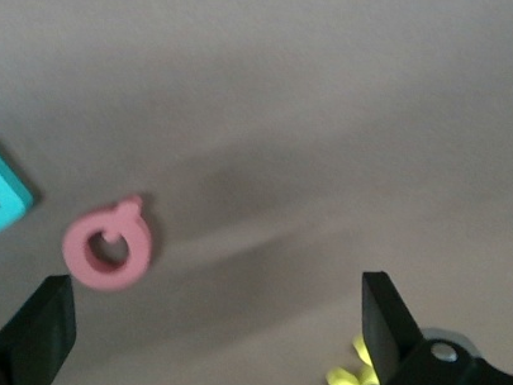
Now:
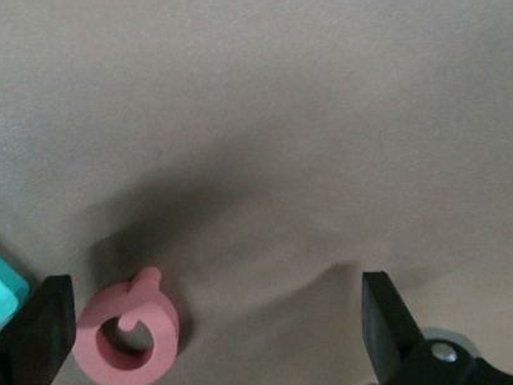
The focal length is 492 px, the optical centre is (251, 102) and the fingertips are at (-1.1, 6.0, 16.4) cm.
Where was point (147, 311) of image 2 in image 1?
[127, 229]
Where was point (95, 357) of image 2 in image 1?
[81, 260]
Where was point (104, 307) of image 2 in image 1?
[92, 222]
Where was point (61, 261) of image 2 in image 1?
[62, 180]
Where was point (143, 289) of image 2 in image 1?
[126, 212]
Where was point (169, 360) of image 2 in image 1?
[142, 270]
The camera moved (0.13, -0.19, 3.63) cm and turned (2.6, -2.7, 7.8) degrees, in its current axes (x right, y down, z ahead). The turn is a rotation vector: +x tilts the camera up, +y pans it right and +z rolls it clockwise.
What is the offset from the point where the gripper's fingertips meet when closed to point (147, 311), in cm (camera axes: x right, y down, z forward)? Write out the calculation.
Match in image 1: (127, 229)
Lens distortion: small
Without the rotation = (127, 229) rotated by (-2.6, 2.7, -7.8) degrees = (170, 266)
Parallax in y = 266 − 311 = -45 px
Pixels from centre = 266 − 102 = 164 px
Depth = (focal length × move down − pixels from centre × move ahead) / parallax = (492 × (-0.19) − 164 × 3.63) / (-45) = (-93.48 − 595.32) / (-45) = -688.8 / (-45) = 15.3 cm
Right of the camera = (x − centre x) × depth / focal length = (147 − 251) × 15.3 / 492 = -3.2 cm
Down from the camera = (y − centre y) × depth / focal length = (311 − 102) × 15.3 / 492 = 6.5 cm
Offset = (right, down, depth) − fingertips = (-3.2, 6.5, 15.3) − (-1.1, 6.0, 16.4) = (-2.1, 0.5, -1.1) cm
Would the fingertips close on that exact spot? maybe
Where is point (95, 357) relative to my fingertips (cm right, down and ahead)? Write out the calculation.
Match in image 1: (81, 260)
Lens distortion: small
Without the rotation = (81, 260) rotated by (-2.6, 2.7, -7.8) degrees = (128, 303)
Parallax in y = 303 − 357 = -54 px
Pixels from centre = 303 − 102 = 201 px
Depth = (focal length × move down − pixels from centre × move ahead) / parallax = (492 × (-0.19) − 201 × 3.63) / (-54) = (-93.48 − 729.63) / (-54) = -823.11 / (-54) = 15.2 cm
Right of the camera = (x − centre x) × depth / focal length = (95 − 251) × 15.2 / 492 = -4.8 cm
Down from the camera = (y − centre y) × depth / focal length = (357 − 102) × 15.2 / 492 = 7.9 cm
Offset = (right, down, depth) − fingertips = (-4.8, 7.9, 15.2) − (-1.1, 6.0, 16.4) = (-3.7, 1.9, -1.2) cm
Would the fingertips close on that exact spot? no
